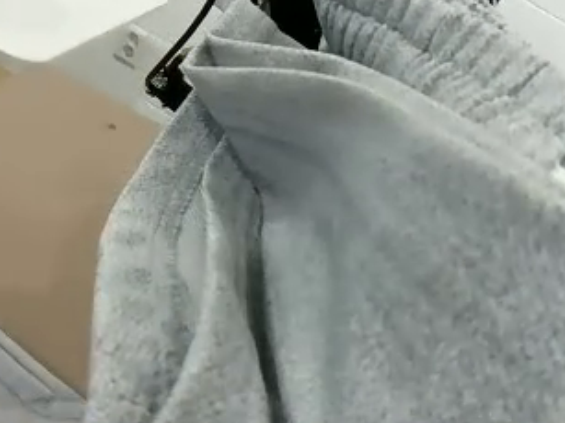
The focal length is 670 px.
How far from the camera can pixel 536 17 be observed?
5.239 feet

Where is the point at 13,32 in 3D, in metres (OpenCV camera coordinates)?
(-0.373, -0.245, 0.848)

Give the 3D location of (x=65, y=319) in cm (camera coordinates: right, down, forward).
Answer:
(-16.9, 8.8, 50.2)

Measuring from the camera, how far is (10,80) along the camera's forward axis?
734 millimetres

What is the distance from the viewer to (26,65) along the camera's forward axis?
2.642 feet

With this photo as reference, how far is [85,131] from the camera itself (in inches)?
28.73

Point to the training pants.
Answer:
[374, 289]

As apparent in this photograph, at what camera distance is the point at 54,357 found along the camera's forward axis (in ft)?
1.53

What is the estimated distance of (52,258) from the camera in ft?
1.79

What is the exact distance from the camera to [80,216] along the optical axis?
0.61m

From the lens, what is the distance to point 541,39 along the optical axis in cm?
161.6
